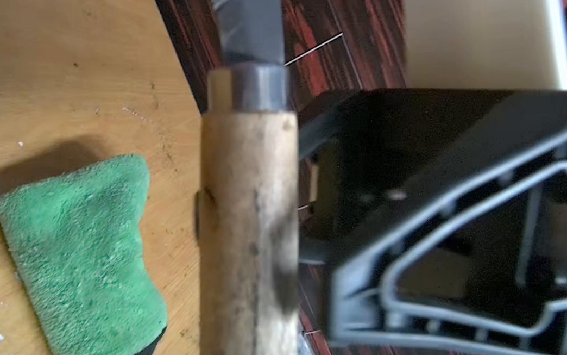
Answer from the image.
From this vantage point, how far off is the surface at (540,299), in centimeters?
It's about 10.3 centimeters away.

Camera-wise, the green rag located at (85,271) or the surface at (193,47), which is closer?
The green rag located at (85,271) is nearer.

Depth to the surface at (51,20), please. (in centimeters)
I'd estimate 35.4 centimeters.

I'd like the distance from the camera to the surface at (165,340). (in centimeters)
Roughly 36.1 centimeters.

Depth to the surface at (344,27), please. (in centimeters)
Estimated at 59.1 centimeters.

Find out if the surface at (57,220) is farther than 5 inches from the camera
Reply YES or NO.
YES

